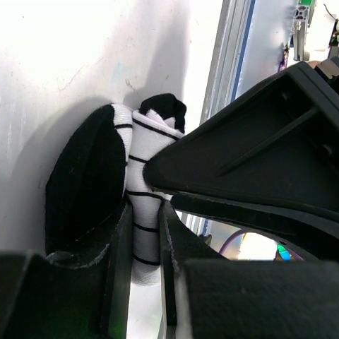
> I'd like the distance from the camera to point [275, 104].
132 millimeters
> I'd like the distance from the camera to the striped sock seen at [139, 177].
133 millimeters
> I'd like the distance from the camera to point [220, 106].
283 millimeters
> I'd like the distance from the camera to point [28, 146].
93 millimeters
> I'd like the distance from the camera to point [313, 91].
115 millimeters
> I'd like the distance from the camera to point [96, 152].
115 millimeters
